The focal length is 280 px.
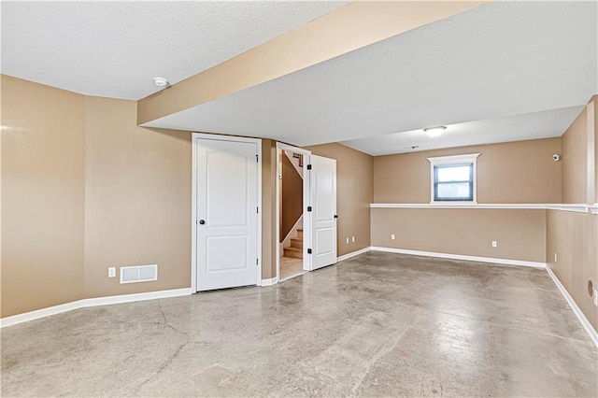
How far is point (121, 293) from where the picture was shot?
11.2ft

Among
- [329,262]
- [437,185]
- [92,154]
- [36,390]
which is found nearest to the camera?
[36,390]

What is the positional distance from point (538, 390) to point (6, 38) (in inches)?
179

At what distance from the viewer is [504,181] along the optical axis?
560 cm

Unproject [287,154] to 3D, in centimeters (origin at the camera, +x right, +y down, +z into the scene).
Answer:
(-28, -106, 664)

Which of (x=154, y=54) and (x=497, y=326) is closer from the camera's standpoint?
(x=154, y=54)

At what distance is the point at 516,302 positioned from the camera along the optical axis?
342 cm

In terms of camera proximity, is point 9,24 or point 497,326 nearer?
point 9,24

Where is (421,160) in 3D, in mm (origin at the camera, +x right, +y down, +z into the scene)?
(2908, -918, 6570)

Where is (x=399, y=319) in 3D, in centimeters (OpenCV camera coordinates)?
(106, 127, 293)

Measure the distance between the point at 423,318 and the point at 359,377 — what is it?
135 centimetres

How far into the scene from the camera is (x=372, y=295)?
368cm

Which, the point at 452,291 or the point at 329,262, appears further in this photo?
the point at 329,262

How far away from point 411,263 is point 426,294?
197 cm

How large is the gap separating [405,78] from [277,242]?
2.92 m

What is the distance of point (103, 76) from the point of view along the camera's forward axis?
2.75 metres

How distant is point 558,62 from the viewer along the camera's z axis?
1908 millimetres

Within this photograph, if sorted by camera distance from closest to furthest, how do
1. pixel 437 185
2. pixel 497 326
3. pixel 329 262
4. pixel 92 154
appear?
pixel 497 326 < pixel 92 154 < pixel 329 262 < pixel 437 185

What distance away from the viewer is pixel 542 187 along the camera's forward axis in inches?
206

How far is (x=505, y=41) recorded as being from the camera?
5.48 ft

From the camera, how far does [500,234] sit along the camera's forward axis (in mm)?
5598

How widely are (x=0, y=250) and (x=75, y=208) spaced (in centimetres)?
71

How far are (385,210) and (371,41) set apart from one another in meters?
5.80
